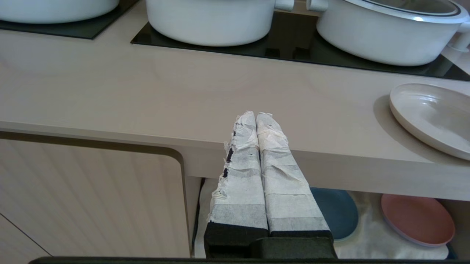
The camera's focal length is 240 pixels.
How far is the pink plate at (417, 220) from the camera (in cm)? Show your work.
Actual size ≈ 20.3 cm
Edge pixels: (384, 217), (454, 224)
Apparent size = √((454 - 384)² + (224 - 217)²) = 70 px
Distance from the camera = focal length × actual size / apparent size = 240 × 20.3 / 70 = 69.6 cm
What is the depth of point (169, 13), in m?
0.502
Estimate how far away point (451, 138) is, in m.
0.397
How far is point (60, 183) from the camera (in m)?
0.424
